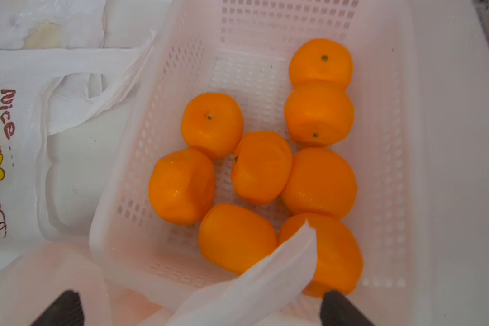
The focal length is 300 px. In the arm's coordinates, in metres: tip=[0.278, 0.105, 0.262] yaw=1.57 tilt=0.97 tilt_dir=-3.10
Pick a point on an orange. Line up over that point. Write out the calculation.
Orange: at (182, 177)
Going straight down, the gripper lands at: (214, 313)
Gap right in the image ≈ -0.029 m
Gap up in the image ≈ 0.111 m
Image right, in the arm's axes = (cos(yaw), sin(yaw)) = (cos(1.57), sin(1.57)) = (0.001, 1.000)
Image up, in the arm's axes = (-sin(yaw), cos(yaw)) = (-1.000, 0.001)
Move = gap right * image right + gap up * image up = -0.029 * (0.001, 1.000) + 0.111 * (-1.000, 0.001) = (-0.111, -0.029) m
Goal = tip + move = (0.278, 0.105) + (-0.111, -0.029) = (0.167, 0.076) m
Length of the move = sqrt((-0.111)^2 + (-0.029)^2) = 0.115 m
Lined up already (within 0.02 m)? 0.115 >= 0.02, so no
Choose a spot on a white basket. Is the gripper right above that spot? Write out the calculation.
White basket: at (243, 17)
Going straight down, the gripper lands at: (214, 313)
Gap right in the image ≈ 0.046 m
Gap up in the image ≈ 0.333 m
Image right, in the arm's axes = (cos(yaw), sin(yaw)) = (cos(1.57), sin(1.57)) = (0.001, 1.000)
Image up, in the arm's axes = (-sin(yaw), cos(yaw)) = (-1.000, 0.001)
Move = gap right * image right + gap up * image up = 0.046 * (0.001, 1.000) + 0.333 * (-1.000, 0.001) = (-0.333, 0.046) m
Goal = tip + move = (0.278, 0.105) + (-0.333, 0.046) = (-0.055, 0.151) m
Length of the move = sqrt((-0.333)^2 + 0.046^2) = 0.336 m
Lined up (within 0.02 m)? 0.336 >= 0.02, so no
